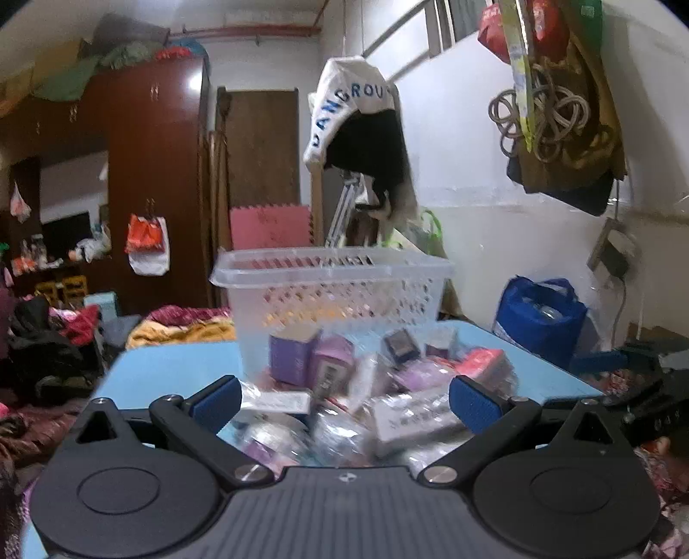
1. Is the point at (424,69) in front of the point at (231,350), as seen from the camera? Write 1 for yes and 0 for no.
0
2. Does the camera see the point at (270,174) from a shorter distance than the point at (439,195)? Write 1 for yes and 0 for no.
0
3. Checking: how far is the point at (286,130) from my camera right now? (Unit: m)
approx. 2.71 m
4. Range to the point at (301,151)? (Unit: m)
approx. 2.81 m
5. Can you tell how far the point at (211,144) is from the camera? (Unit: m)
approx. 2.40 m
